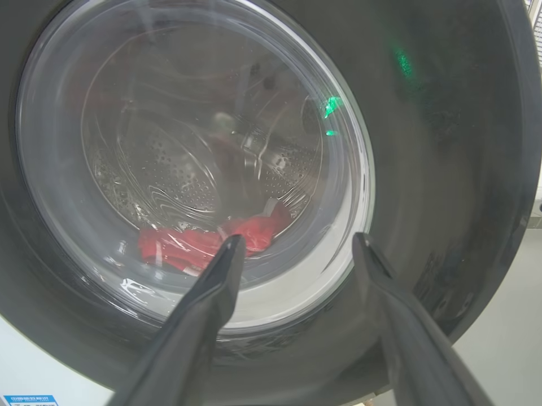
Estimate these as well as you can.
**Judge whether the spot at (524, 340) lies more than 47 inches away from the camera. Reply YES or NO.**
NO

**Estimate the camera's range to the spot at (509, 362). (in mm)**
~594 millimeters

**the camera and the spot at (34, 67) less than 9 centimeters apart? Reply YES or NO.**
NO

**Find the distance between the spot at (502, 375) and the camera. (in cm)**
~56.4 centimeters

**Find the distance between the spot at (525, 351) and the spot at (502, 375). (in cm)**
~13.1 centimeters

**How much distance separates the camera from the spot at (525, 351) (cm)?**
~61.9 centimeters

